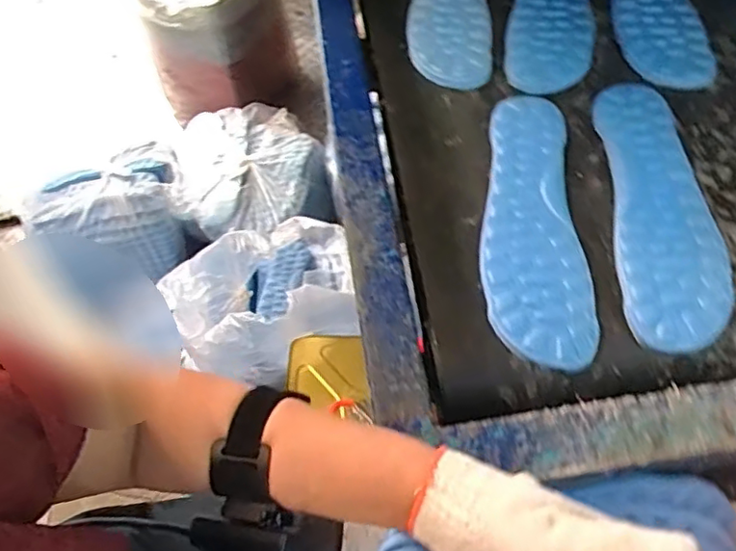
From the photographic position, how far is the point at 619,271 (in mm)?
458

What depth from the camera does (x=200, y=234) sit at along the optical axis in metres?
1.117

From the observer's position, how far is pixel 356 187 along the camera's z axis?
512 mm

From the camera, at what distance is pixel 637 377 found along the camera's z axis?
44.7cm

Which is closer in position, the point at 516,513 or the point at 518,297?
the point at 516,513

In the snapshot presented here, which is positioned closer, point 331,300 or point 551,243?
point 551,243

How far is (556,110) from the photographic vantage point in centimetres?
55.1

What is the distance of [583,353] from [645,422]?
60 millimetres

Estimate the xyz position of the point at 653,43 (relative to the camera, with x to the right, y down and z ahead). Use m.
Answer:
(0.270, -0.219, 0.574)

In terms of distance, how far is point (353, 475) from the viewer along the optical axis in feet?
1.072

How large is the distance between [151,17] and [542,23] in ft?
2.944

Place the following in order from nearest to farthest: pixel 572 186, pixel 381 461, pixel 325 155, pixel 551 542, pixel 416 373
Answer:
pixel 551 542
pixel 381 461
pixel 416 373
pixel 572 186
pixel 325 155

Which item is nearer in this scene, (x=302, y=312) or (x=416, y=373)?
(x=416, y=373)

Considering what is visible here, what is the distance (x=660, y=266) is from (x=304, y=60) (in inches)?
50.31

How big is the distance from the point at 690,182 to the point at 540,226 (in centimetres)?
13.1

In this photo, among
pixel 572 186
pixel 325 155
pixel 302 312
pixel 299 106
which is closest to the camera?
pixel 572 186

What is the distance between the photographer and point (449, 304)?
466mm

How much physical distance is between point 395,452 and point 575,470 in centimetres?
14.0

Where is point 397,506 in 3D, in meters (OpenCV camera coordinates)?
(0.016, 0.122, 0.322)

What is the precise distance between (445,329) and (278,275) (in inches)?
23.02

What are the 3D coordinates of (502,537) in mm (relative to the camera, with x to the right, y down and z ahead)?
(62, 121, 281)

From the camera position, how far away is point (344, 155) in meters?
0.529

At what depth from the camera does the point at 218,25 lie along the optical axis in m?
1.188
